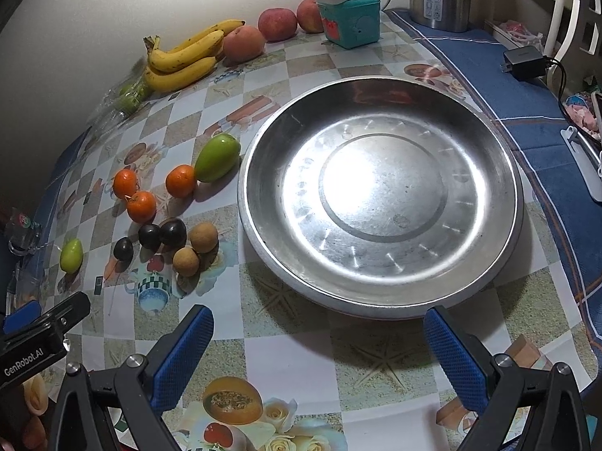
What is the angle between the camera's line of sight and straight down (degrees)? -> Approximately 28°.
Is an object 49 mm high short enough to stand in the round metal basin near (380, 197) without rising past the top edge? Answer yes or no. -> No.
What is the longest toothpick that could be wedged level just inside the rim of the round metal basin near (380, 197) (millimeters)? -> Approximately 223 mm.
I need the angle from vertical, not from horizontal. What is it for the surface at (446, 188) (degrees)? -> Approximately 88°.
